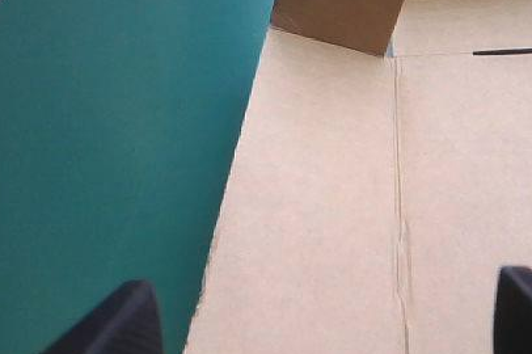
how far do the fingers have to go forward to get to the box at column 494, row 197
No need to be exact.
Looks like 0.24 m.
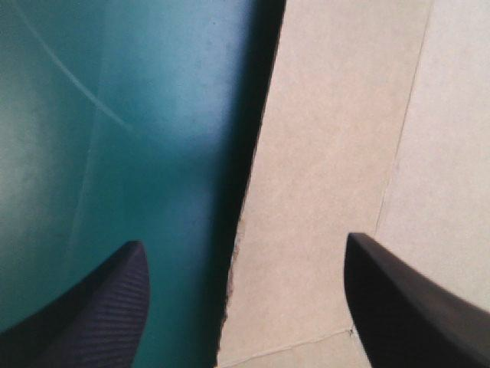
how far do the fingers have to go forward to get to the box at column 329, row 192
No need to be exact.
Looks like 0.09 m.
